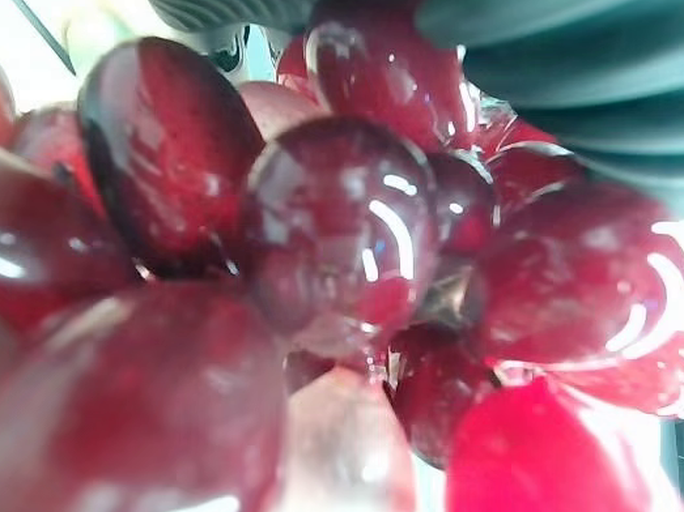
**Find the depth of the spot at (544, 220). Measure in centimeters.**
6.0

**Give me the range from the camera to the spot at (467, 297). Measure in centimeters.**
6.9

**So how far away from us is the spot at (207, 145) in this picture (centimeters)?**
5.7

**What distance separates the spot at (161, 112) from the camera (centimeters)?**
5.4

